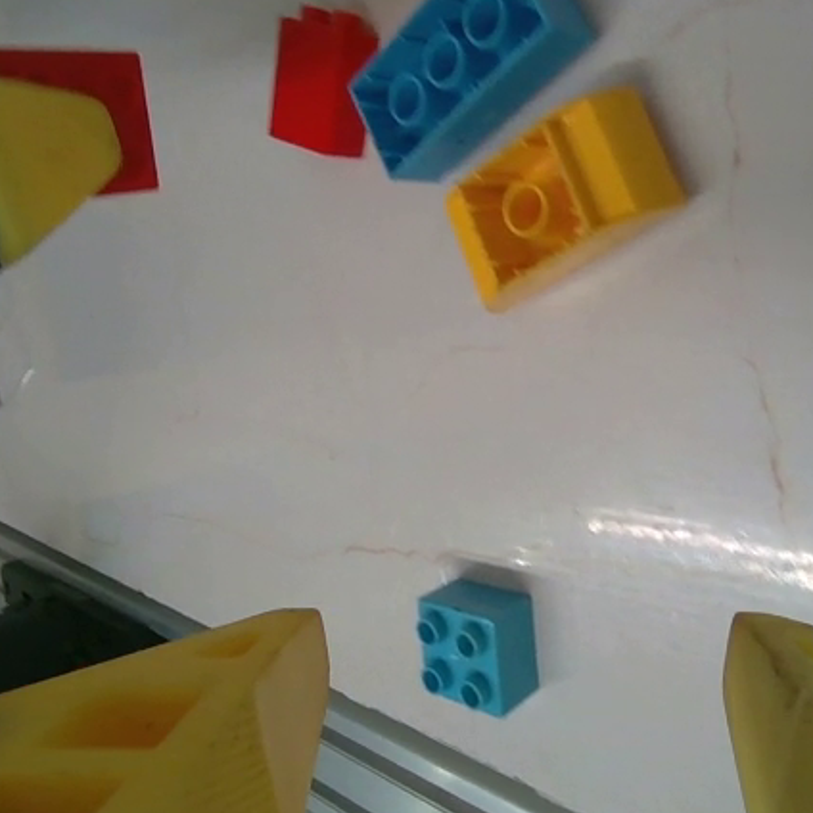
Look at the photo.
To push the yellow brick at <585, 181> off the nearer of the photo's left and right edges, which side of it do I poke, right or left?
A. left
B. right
A
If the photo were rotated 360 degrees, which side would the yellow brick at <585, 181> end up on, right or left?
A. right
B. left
A
